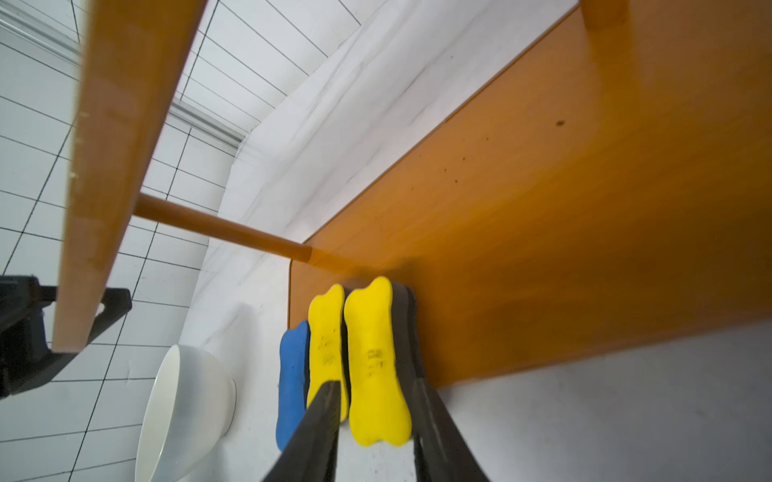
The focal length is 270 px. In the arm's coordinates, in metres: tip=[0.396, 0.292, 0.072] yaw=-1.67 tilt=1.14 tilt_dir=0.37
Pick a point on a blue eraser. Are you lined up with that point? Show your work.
Blue eraser: at (290, 350)
Spot straight below the gripper: (454, 394)
Offset right in the picture ≈ -0.107 m
Offset up in the picture ≈ 0.025 m
Picture right, in the arm's axes = (cos(yaw), sin(yaw)) = (cos(-1.67), sin(-1.67)) = (-0.099, -0.995)
Picture up, in the arm's axes = (-sin(yaw), cos(yaw)) = (0.995, -0.099)
Move = offset right * picture right + offset up * picture up = -0.107 * (-0.099, -0.995) + 0.025 * (0.995, -0.099) = (0.035, 0.104) m
Goal = tip + move = (0.396, 0.292) + (0.035, 0.104) = (0.431, 0.396) m
Distance to move = sqrt(0.035^2 + 0.104^2) = 0.110 m
Lined up (within 0.02 m)? 0.110 >= 0.02, so no
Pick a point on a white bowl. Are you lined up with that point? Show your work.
White bowl: at (191, 404)
Spot straight below the gripper: (454, 394)
Offset right in the picture ≈ -0.241 m
Offset up in the picture ≈ -0.010 m
Picture right, in the arm's axes = (cos(yaw), sin(yaw)) = (cos(-1.67), sin(-1.67)) = (-0.099, -0.995)
Picture up, in the arm's axes = (-sin(yaw), cos(yaw)) = (0.995, -0.099)
Move = offset right * picture right + offset up * picture up = -0.241 * (-0.099, -0.995) + (-0.010) * (0.995, -0.099) = (0.014, 0.241) m
Goal = tip + move = (0.396, 0.292) + (0.014, 0.241) = (0.410, 0.533) m
Distance to move = sqrt(0.014^2 + 0.241^2) = 0.241 m
Lined up (within 0.02 m)? 0.241 >= 0.02, so no
